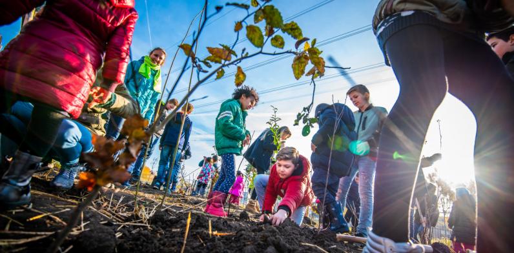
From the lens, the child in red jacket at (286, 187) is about 227 centimeters away.
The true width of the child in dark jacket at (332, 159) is 39 centimeters.
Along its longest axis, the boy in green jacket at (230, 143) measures 133 centimeters.
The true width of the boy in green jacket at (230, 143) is 36 centimeters.
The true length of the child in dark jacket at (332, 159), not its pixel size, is 112 centimeters.
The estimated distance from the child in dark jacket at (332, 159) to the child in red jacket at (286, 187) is 48 centimeters.
